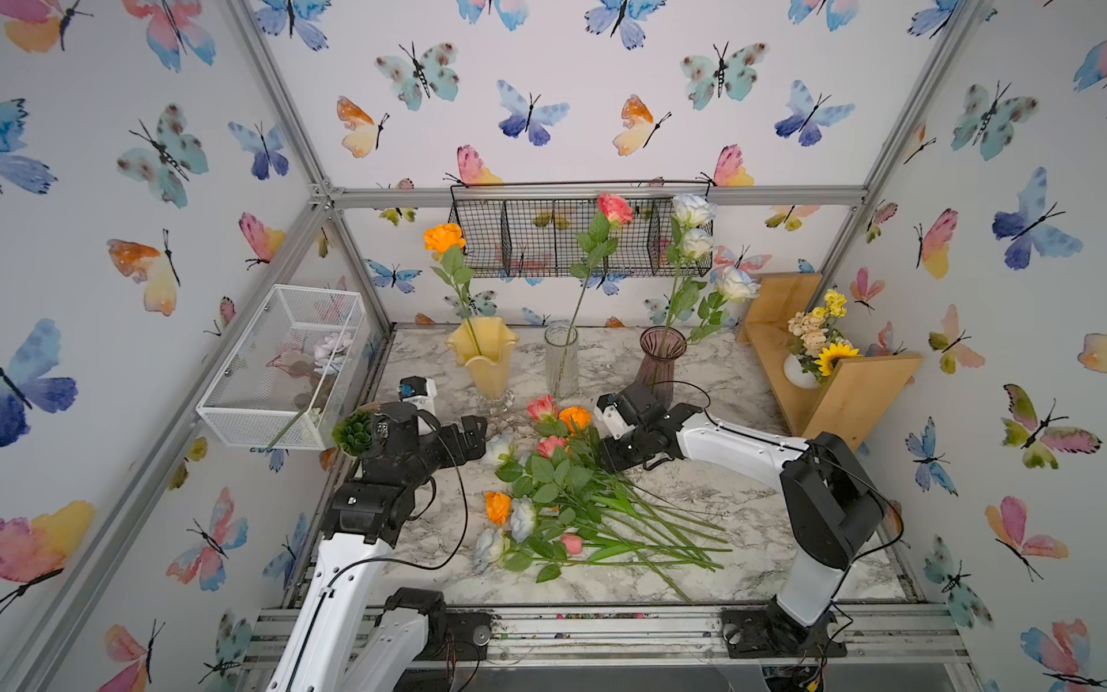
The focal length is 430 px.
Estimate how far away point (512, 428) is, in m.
1.023
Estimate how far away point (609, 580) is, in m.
0.816
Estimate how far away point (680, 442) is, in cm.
64.6
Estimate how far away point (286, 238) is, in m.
0.845
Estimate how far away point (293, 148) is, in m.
0.855
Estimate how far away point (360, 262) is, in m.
1.089
